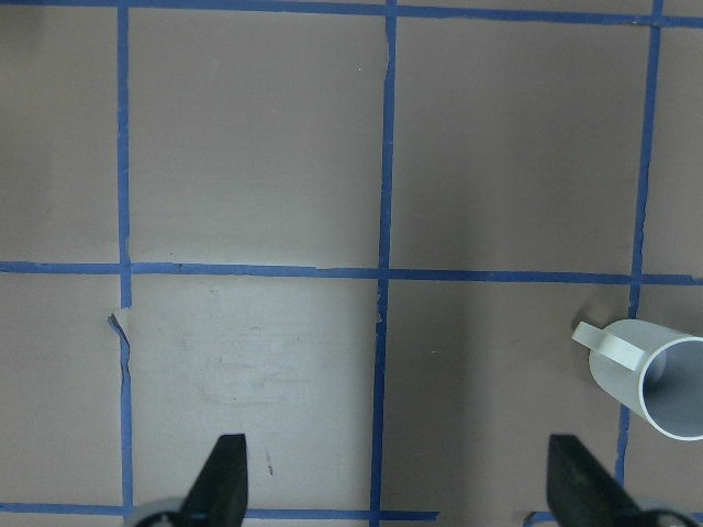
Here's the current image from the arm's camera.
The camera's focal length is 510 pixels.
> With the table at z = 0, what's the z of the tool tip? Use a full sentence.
The fingertips are 32.3 centimeters off the table.
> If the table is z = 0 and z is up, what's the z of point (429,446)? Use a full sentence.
Point (429,446) is 0.0 centimeters above the table.
